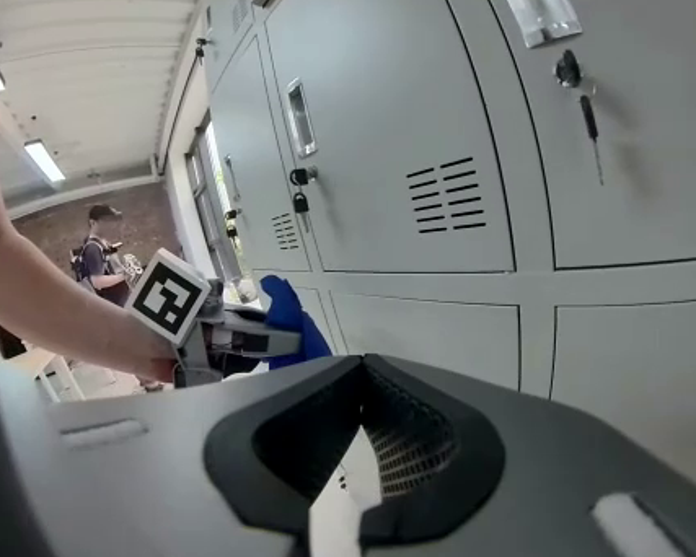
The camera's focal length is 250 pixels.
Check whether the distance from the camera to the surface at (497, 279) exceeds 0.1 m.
yes
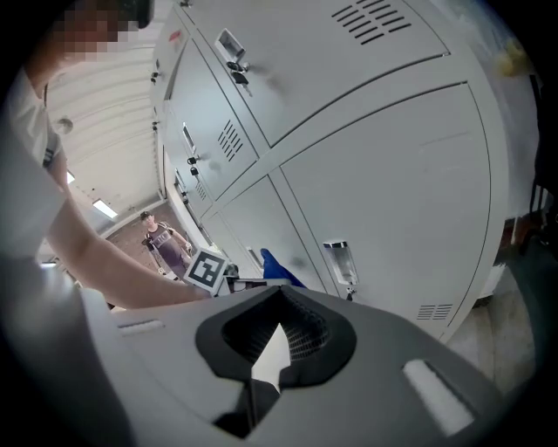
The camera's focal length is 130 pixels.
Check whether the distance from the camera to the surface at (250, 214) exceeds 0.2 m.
yes
